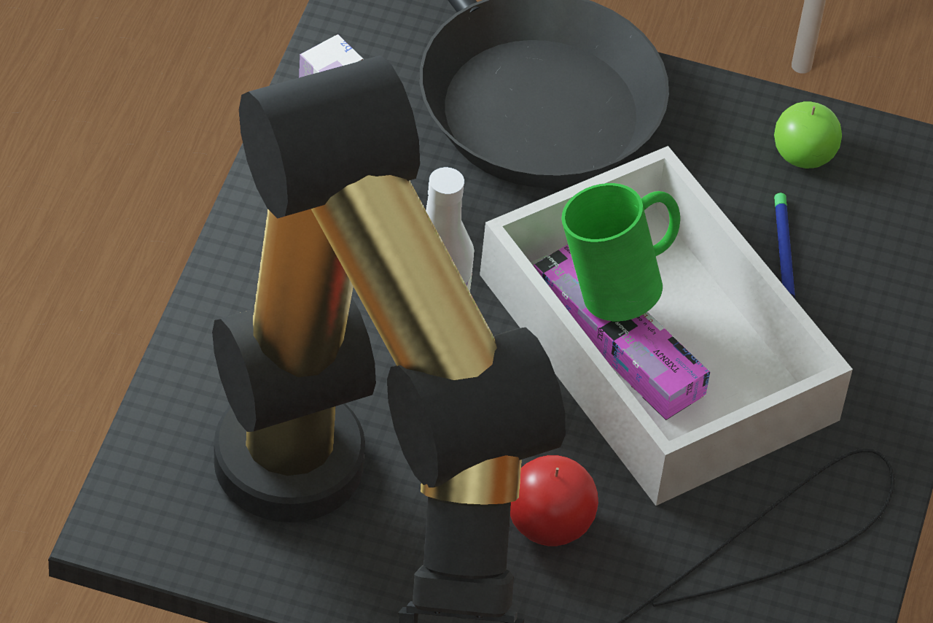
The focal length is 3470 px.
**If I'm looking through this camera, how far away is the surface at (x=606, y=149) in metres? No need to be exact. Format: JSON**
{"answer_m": 3.3}

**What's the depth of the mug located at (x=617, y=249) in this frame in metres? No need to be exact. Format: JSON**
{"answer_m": 3.1}

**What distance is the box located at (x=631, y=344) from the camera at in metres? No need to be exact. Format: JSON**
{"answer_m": 3.1}

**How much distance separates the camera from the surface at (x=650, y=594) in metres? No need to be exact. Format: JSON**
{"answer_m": 3.0}

